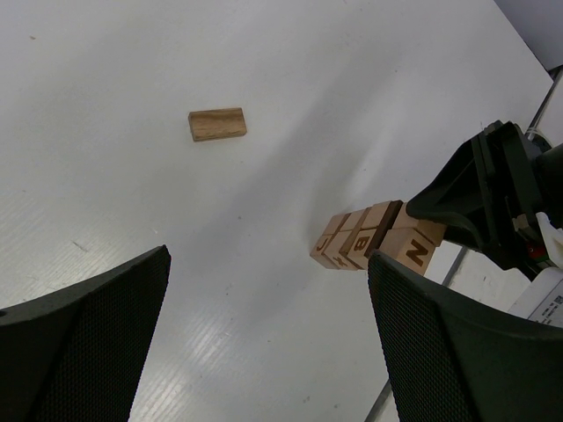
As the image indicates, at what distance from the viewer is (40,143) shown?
32.6 centimetres

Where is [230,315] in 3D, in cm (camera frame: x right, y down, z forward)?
(-5.4, 11.1, 37.3)

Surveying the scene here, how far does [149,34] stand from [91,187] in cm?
18.0

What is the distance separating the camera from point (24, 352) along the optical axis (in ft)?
0.217

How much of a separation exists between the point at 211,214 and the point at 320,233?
5.32 inches

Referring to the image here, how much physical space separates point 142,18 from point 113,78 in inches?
3.08

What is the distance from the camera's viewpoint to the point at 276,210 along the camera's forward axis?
1.334ft

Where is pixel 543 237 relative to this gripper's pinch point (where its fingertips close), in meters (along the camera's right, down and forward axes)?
(0.136, -0.005, 0.019)

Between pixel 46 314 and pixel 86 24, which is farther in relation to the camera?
pixel 86 24

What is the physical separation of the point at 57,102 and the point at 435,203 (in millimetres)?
359

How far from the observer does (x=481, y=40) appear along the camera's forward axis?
574mm

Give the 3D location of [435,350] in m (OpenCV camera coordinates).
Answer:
(0.038, 0.033, 0.083)

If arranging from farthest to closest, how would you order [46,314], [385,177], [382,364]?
[385,177] > [382,364] > [46,314]

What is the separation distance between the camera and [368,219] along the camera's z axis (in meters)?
0.338

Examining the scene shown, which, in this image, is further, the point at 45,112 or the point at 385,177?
the point at 385,177

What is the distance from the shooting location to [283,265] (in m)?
0.402

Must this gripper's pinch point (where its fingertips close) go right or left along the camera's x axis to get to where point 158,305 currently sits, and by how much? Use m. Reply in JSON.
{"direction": "left", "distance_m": 0.043}

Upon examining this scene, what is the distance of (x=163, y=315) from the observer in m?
0.349

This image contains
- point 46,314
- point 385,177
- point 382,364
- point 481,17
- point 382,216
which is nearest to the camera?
point 46,314

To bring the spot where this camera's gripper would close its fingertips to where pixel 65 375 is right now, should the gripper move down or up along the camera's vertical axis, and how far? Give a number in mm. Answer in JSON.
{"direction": "down", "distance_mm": 20}

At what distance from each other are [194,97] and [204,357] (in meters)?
0.283

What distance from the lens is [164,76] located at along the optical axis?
37.6cm

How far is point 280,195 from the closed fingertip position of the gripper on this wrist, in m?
0.264

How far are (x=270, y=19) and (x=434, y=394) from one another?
1.498 ft

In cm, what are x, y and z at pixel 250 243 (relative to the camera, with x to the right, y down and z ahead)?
(-3.4, 3.4, 39.0)

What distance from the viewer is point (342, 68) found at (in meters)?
0.465

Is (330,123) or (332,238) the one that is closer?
(332,238)
